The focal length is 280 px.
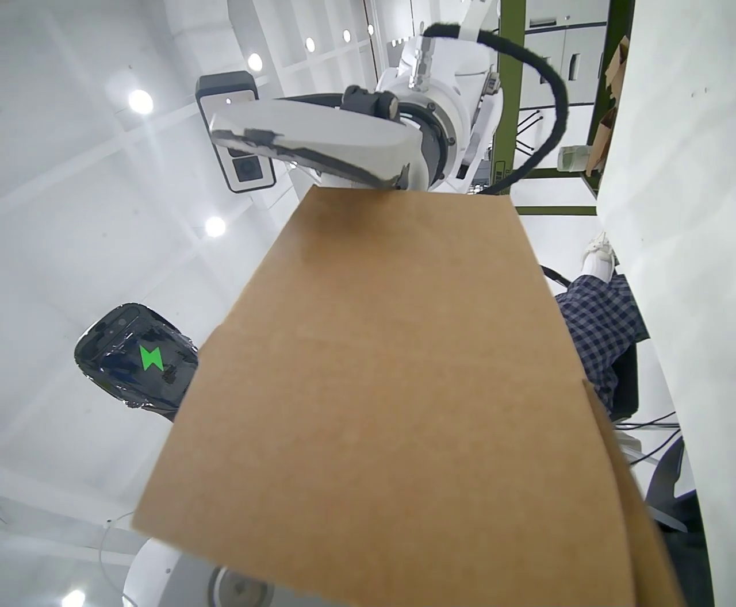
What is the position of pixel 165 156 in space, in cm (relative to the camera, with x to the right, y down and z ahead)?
(-259.1, -181.1, 347.6)

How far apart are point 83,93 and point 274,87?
8.011 feet

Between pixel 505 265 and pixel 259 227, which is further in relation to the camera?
pixel 259 227

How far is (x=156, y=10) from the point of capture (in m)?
3.188

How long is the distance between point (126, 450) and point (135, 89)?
455.4cm

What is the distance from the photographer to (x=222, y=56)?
3641 millimetres

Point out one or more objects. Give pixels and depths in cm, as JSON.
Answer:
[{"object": "carton", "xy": [390, 375], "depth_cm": 6.4}]

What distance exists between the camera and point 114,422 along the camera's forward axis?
3.067 m

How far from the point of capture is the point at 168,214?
11.643 feet

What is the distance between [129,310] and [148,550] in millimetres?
372

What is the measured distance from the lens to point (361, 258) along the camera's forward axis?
0.087 meters

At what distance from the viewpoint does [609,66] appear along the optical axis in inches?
26.56

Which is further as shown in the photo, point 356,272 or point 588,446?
point 356,272

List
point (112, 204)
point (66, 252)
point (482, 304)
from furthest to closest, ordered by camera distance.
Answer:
point (112, 204) → point (66, 252) → point (482, 304)

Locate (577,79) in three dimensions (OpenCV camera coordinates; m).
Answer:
(0.858, -0.848, 0.990)

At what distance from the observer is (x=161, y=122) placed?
3.382 metres

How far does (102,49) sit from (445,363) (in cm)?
512.4

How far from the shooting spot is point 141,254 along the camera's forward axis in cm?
332.0
